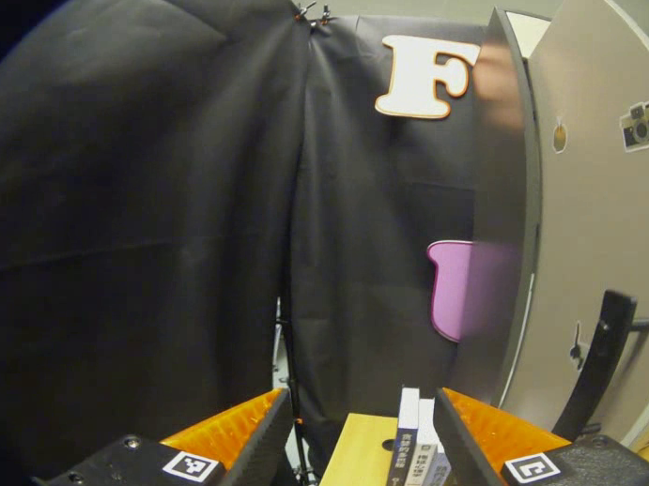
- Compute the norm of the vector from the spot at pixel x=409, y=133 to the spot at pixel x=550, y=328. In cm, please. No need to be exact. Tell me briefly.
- That's roughly 56 centimetres.
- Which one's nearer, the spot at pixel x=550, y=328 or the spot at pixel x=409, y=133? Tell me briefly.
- Closer: the spot at pixel x=550, y=328
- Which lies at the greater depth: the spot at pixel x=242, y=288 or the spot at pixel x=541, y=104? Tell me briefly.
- The spot at pixel x=242, y=288, by depth.
